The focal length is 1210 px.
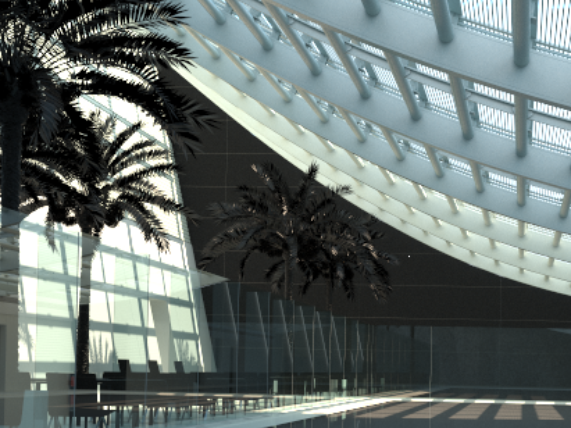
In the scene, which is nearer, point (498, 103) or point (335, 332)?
point (498, 103)

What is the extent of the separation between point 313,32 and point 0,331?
7435mm

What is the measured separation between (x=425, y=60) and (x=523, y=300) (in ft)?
102

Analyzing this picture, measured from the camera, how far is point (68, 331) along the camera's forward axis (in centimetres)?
1502

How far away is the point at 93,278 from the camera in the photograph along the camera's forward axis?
626 inches

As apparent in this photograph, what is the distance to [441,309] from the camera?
148 feet

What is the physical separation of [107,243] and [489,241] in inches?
859

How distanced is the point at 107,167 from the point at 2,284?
49.4 ft

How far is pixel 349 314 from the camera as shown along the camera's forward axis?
1801 inches

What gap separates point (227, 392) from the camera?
22.7 metres

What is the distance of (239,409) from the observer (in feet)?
77.7

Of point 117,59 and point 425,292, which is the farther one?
point 425,292

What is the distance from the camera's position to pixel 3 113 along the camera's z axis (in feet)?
53.4

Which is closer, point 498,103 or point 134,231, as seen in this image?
point 498,103

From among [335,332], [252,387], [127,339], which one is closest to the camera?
[127,339]

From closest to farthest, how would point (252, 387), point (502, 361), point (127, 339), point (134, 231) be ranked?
point (127, 339) < point (252, 387) < point (134, 231) < point (502, 361)

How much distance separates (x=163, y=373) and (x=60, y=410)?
416cm

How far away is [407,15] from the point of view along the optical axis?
15.0 m

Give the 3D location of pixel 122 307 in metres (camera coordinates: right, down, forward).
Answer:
(-2.22, 1.31, 16.99)

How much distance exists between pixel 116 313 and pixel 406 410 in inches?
635

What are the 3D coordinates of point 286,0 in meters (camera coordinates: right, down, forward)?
(0.04, -2.57, 15.27)

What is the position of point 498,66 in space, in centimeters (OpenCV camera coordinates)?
(256, -177, 1467)

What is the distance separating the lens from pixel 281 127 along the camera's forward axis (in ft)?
112
